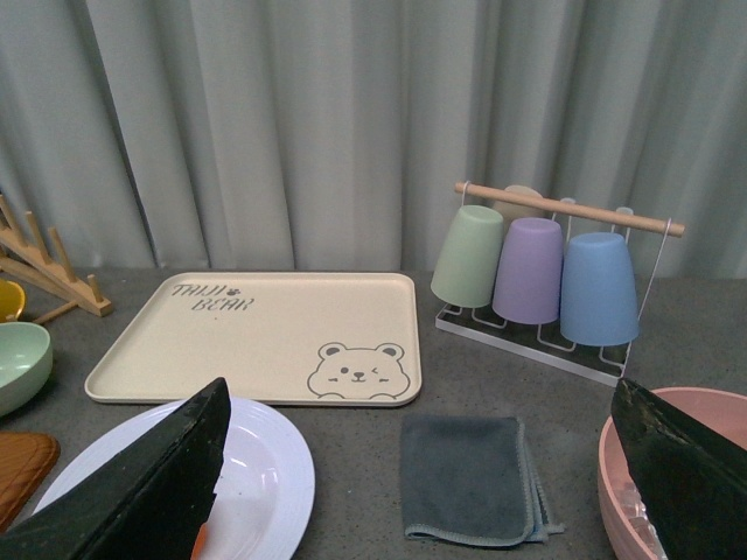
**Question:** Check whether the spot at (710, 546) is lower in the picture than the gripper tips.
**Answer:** yes

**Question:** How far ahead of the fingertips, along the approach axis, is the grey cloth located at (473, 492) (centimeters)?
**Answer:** approximately 18 cm

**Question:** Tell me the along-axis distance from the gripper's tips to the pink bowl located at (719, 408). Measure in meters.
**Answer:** approximately 0.20 m

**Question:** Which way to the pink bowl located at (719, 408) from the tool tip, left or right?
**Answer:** right

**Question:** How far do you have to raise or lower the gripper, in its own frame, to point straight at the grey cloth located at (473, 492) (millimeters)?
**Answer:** down by 283 mm

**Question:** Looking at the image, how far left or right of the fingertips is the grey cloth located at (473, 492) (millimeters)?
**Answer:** right by 77 mm

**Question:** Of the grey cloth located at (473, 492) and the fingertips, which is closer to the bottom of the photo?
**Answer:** the grey cloth located at (473, 492)

